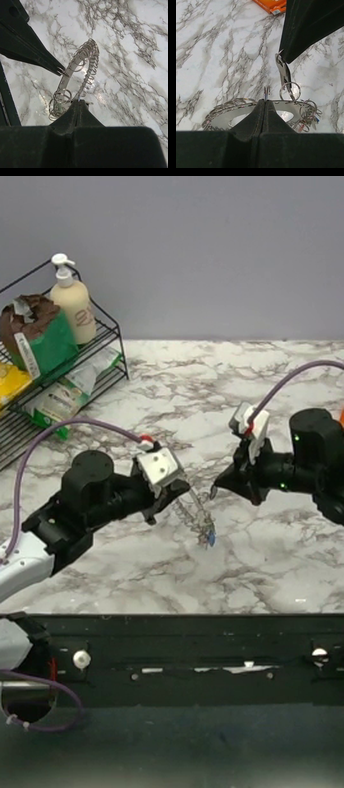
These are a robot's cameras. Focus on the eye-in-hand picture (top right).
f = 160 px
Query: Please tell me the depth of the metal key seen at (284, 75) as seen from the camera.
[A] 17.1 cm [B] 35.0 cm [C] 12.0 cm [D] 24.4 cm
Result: A
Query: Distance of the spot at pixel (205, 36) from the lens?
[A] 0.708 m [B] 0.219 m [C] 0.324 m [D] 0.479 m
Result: D
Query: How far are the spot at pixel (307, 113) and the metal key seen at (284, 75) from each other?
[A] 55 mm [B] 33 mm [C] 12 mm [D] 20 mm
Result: A
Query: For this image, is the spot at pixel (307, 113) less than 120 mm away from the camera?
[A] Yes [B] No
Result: B
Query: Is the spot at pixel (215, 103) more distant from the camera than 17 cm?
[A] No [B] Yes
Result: B
